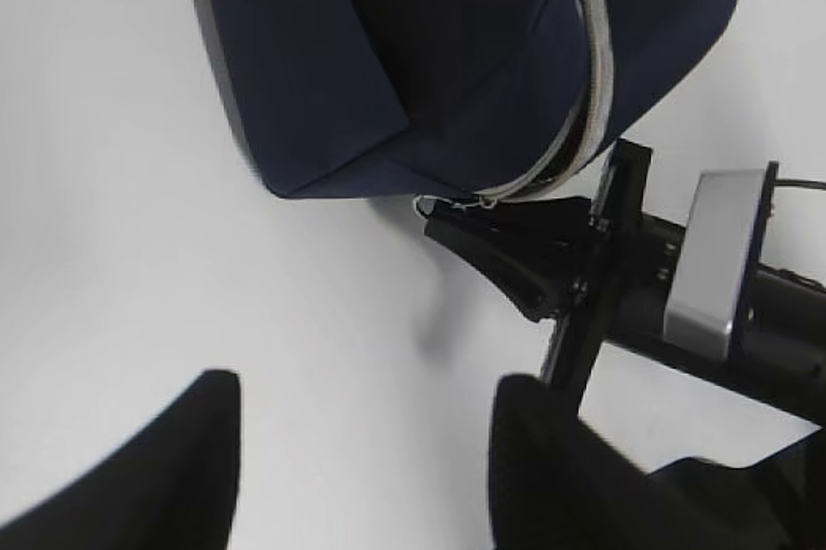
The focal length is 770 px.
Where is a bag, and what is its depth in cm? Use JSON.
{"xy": [489, 41], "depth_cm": 26.3}
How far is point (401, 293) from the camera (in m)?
0.435
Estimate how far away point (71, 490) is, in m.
0.080
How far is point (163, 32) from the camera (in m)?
0.398
